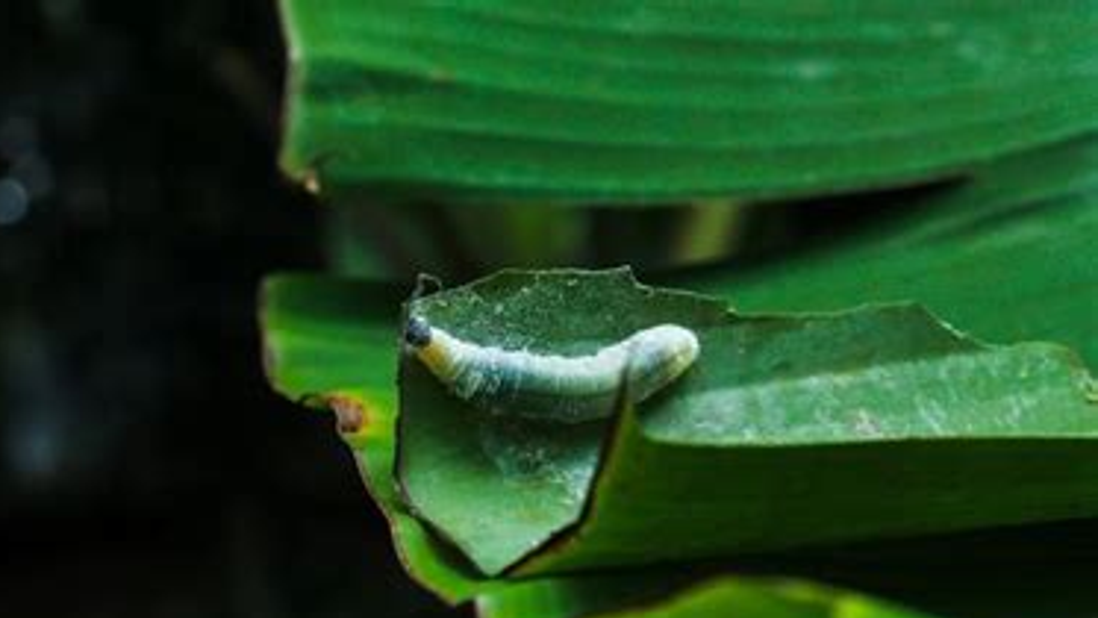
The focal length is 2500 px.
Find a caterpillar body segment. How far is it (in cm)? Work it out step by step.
Pixel: (554, 372)
Edges: (416, 357), (690, 366)
Size in the image = √((690 − 416)² + (366 − 357)²) = 274 px
True size ≈ 4.0 cm
Depth = focal length × true size / size in the image = 2500 × 4.0 / 274 = 36.5 cm
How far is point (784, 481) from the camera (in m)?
0.341
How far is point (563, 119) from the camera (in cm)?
46.7
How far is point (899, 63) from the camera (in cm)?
46.7
